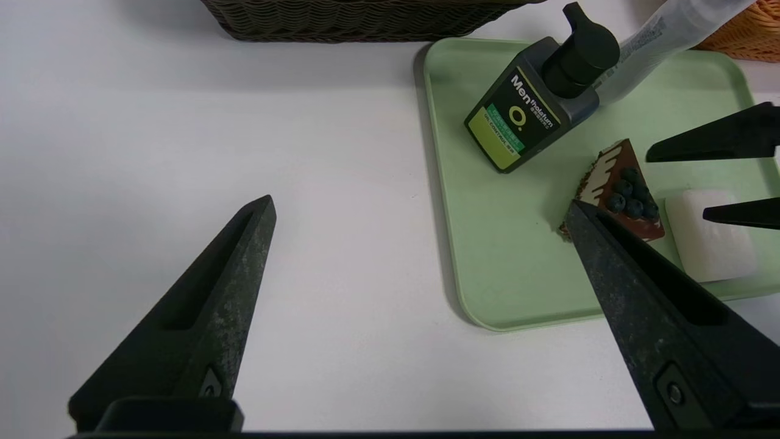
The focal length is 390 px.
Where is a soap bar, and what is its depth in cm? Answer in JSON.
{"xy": [716, 250], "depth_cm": 34.9}
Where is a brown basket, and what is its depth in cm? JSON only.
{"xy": [258, 20], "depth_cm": 30.1}
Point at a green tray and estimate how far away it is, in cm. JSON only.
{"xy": [521, 279], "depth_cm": 33.1}
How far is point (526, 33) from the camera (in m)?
0.408
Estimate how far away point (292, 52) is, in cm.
34.3
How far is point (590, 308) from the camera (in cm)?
33.8
